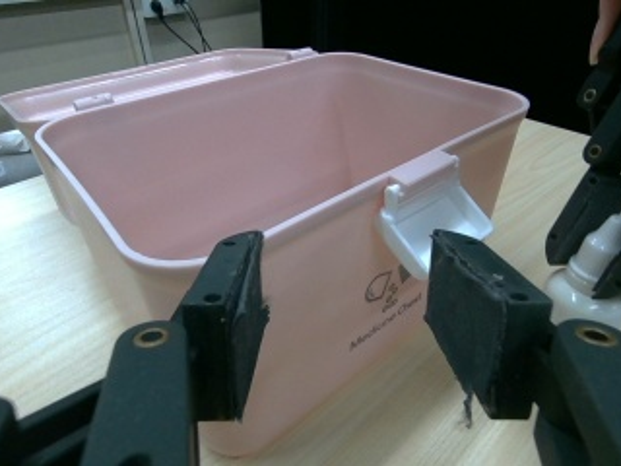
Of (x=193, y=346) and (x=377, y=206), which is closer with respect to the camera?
(x=193, y=346)

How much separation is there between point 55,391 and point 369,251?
193mm

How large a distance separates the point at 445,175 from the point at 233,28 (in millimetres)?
1667

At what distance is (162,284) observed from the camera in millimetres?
124

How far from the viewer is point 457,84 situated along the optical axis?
256 mm

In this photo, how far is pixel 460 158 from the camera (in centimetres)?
19.2

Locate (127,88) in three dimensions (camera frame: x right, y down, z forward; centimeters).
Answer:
(-16.3, -12.9, 37.4)

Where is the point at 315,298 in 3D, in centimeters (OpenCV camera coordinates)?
(0.2, 2.6, 16.7)

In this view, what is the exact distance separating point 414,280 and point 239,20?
1.657m

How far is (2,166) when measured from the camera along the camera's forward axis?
5.766 feet

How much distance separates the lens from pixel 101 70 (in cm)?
142.2

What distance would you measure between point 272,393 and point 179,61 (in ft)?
1.124

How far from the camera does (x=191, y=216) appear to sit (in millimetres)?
292

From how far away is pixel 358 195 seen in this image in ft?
0.499

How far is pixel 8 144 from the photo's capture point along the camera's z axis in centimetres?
182.8

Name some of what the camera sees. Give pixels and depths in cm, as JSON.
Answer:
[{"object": "white latch", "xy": [429, 208], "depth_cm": 17.2}, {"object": "bottle", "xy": [587, 282], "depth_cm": 16.7}]

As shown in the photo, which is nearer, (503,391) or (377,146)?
(503,391)

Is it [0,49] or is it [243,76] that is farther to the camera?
[0,49]
